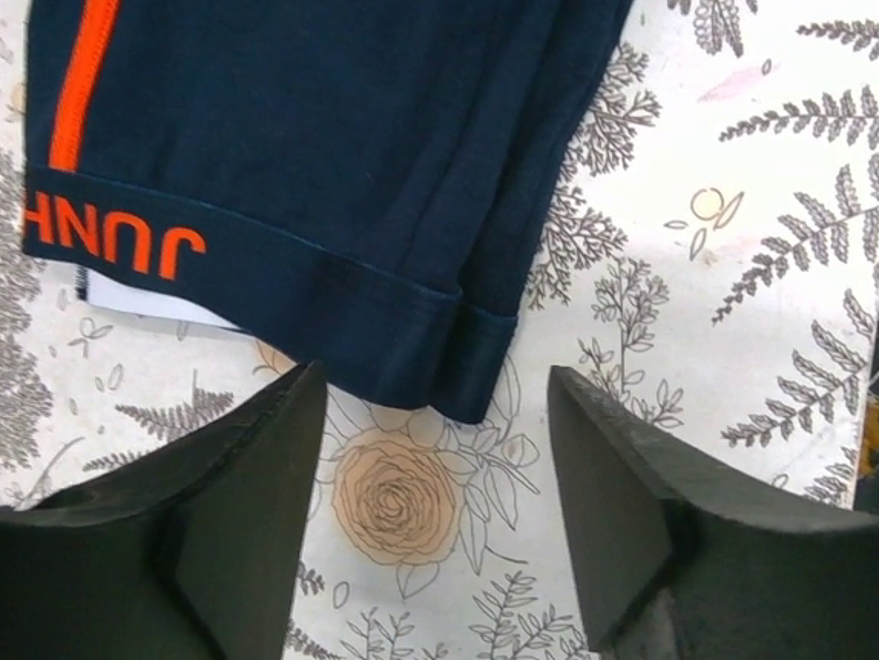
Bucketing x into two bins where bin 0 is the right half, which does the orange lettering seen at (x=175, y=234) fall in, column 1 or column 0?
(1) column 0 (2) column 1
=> (2)
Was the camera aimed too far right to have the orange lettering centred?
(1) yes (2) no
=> (1)
